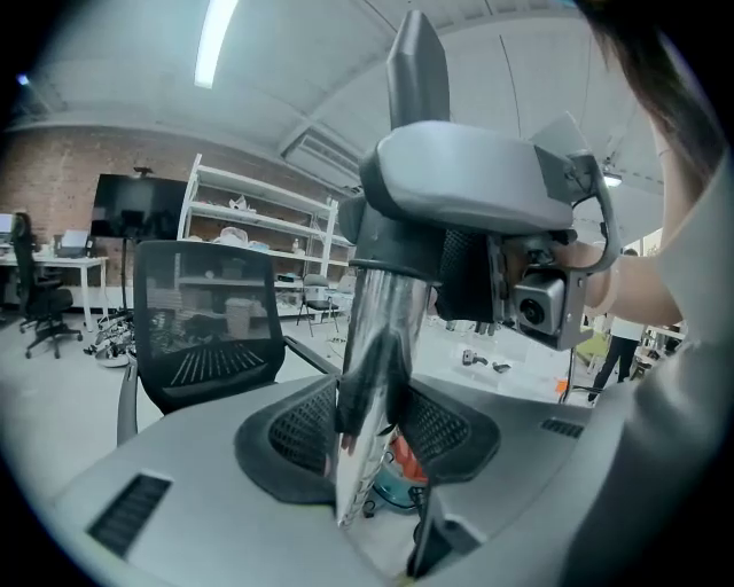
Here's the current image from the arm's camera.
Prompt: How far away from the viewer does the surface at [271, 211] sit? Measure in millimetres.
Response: 2665 millimetres.

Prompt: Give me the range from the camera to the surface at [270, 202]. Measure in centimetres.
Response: 260.6 centimetres.

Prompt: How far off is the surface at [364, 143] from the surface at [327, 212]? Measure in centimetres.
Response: 135.6 centimetres.

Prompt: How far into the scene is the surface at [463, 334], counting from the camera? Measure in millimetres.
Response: 3745 millimetres.

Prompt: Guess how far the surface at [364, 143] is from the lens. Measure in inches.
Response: 93.7 inches.

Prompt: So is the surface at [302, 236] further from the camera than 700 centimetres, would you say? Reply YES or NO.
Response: NO.

